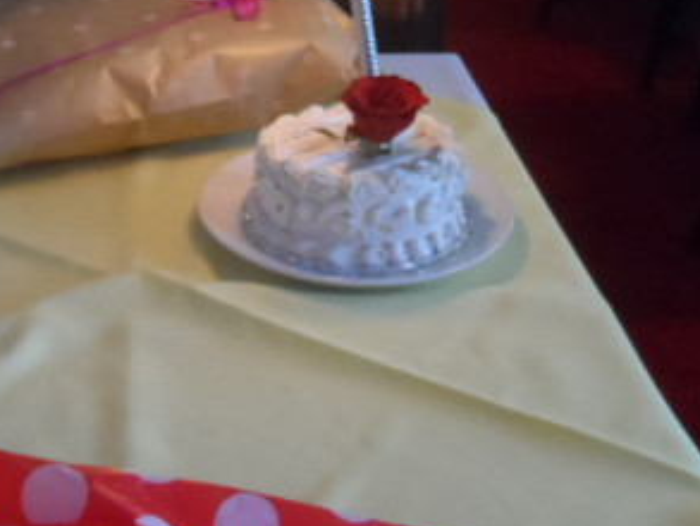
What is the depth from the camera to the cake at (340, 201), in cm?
95.0
